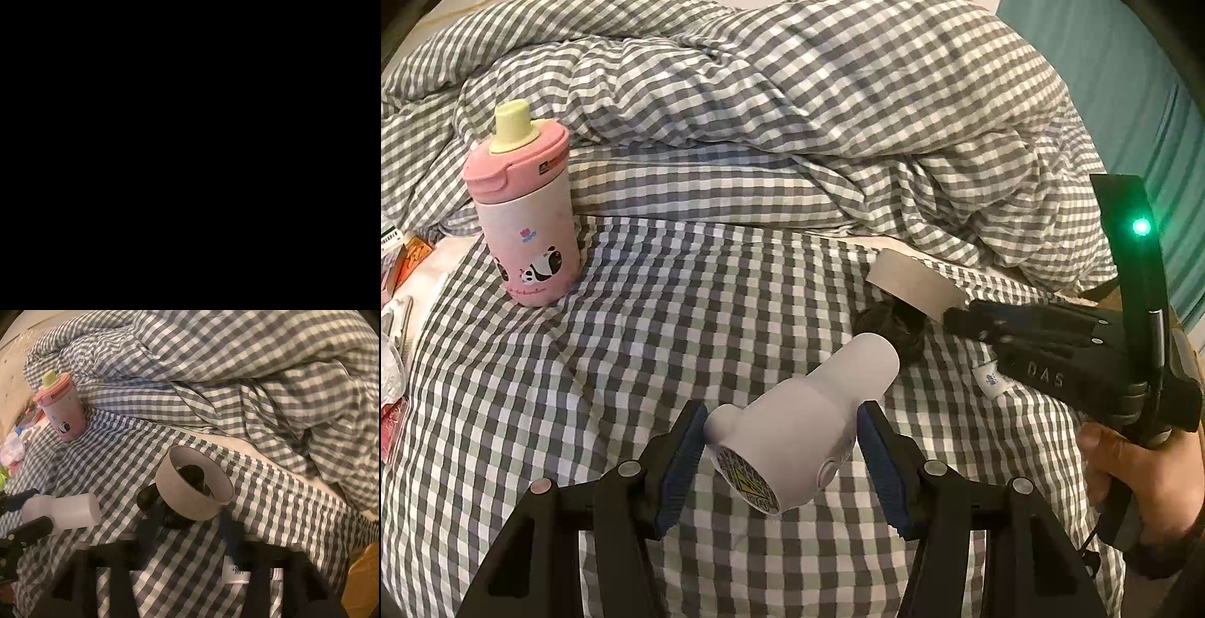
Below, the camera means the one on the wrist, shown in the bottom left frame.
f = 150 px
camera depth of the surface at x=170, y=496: 11.9 cm
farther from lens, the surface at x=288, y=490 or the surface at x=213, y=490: the surface at x=288, y=490
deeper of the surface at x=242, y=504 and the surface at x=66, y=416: the surface at x=66, y=416
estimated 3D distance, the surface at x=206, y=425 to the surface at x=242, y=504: 14.1 cm
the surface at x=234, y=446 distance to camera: 23.9 cm
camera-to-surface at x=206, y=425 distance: 25.1 cm
